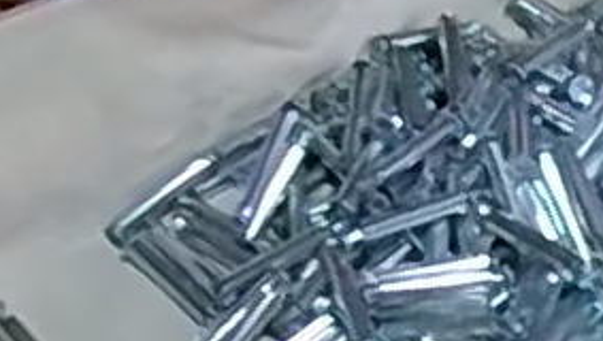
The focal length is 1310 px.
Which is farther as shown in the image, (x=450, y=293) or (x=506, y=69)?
(x=506, y=69)

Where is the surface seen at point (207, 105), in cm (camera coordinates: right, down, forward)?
(-3.9, -2.8, 56.5)

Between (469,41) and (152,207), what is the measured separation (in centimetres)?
16.4

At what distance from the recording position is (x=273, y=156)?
565 millimetres

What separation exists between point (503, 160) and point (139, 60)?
159mm

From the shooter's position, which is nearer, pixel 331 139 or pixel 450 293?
pixel 450 293

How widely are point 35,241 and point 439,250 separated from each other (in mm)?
163

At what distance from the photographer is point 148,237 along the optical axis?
0.563m

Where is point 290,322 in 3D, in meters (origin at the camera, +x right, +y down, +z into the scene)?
(-0.004, 0.059, 0.521)

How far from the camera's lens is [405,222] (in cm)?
54.5

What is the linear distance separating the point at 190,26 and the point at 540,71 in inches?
6.43

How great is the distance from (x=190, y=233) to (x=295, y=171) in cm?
5.1

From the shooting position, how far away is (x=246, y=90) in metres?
0.574

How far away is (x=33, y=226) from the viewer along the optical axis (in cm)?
54.6

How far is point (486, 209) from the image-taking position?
548mm

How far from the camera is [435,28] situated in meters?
0.619

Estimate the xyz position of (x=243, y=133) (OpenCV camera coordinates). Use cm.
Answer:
(-2.5, -1.6, 58.2)

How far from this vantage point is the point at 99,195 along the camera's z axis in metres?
0.553

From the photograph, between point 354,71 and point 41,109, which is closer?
point 41,109

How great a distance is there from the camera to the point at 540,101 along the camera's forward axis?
589 millimetres

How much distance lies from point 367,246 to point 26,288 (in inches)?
5.33
